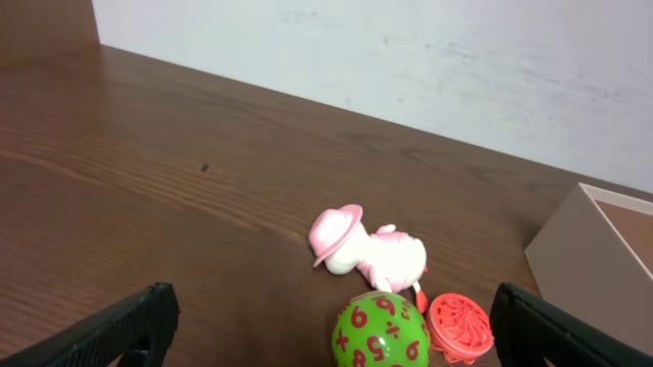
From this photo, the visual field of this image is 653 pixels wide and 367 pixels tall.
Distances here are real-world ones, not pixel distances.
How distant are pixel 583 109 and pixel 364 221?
43.9 cm

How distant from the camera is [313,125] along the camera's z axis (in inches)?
21.11

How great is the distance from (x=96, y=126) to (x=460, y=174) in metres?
0.505

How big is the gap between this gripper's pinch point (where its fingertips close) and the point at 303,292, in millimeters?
199

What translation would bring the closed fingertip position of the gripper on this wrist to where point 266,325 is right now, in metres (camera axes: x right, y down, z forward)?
(-0.046, 0.075, 0.158)

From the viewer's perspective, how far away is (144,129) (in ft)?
1.412

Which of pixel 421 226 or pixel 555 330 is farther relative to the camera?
pixel 421 226

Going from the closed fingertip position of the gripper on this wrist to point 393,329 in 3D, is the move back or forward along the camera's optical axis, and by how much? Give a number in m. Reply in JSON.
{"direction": "forward", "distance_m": 0.106}

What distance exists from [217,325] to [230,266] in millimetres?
56

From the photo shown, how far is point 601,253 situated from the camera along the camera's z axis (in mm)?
289

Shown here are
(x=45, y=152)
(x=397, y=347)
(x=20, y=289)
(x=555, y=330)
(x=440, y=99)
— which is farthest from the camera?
(x=440, y=99)

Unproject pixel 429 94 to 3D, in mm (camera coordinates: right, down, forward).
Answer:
(172, -154, 567)

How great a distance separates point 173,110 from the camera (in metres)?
0.484

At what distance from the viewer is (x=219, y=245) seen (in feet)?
1.004

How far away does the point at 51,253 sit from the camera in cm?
26.4

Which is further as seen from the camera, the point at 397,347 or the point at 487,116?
the point at 487,116

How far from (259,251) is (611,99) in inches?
23.06

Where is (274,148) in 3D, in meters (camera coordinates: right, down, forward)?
(-0.074, -0.049, 0.459)

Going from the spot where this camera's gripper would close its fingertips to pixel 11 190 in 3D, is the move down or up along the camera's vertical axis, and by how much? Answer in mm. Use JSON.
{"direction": "up", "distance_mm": 28}

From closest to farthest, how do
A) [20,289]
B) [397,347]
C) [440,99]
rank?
[397,347]
[20,289]
[440,99]

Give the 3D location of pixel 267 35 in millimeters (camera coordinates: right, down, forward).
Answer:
(-103, -254, 561)

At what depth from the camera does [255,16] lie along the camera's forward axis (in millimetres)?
548

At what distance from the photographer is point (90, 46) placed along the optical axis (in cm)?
61.0

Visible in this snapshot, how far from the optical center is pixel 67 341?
6.4 cm

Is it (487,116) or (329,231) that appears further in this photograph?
(487,116)

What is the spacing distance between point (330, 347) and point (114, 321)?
0.677 feet

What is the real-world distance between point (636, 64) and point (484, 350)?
510 millimetres
